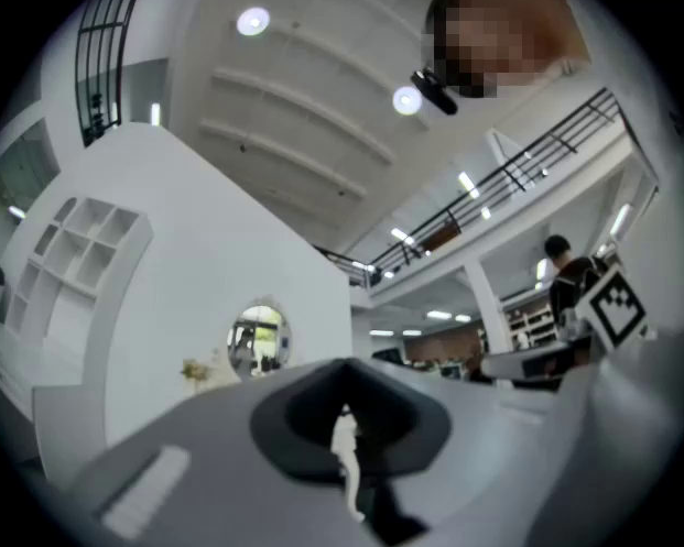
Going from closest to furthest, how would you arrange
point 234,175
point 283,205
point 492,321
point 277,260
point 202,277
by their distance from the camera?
point 202,277, point 277,260, point 492,321, point 234,175, point 283,205

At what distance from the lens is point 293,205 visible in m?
5.321

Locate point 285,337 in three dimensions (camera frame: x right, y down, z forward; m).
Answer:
(-0.436, 0.496, 1.201)

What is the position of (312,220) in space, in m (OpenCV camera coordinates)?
(-1.114, -1.989, 6.014)

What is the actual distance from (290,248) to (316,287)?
47.2 cm

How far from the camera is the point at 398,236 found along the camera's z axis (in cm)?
580.5

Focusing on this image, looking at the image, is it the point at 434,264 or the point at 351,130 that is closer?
the point at 434,264

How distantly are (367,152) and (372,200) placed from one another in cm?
151.2

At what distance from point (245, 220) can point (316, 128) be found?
4.047 metres

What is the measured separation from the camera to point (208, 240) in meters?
1.114

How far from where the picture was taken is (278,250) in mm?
1482

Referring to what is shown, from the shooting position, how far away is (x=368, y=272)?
4.721 metres

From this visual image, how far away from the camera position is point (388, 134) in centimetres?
380.2

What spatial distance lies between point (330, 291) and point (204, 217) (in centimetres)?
135.8

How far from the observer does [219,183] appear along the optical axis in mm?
1393

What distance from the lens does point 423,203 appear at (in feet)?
15.894

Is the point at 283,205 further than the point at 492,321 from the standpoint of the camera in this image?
Yes

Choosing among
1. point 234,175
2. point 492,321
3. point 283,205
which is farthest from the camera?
point 283,205

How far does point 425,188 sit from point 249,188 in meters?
5.528

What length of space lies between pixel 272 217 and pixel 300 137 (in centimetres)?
384.1

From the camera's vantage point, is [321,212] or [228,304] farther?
[321,212]

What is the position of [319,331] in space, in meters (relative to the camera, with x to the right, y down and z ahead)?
(-0.188, 0.499, 1.359)

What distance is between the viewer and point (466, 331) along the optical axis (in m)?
5.044
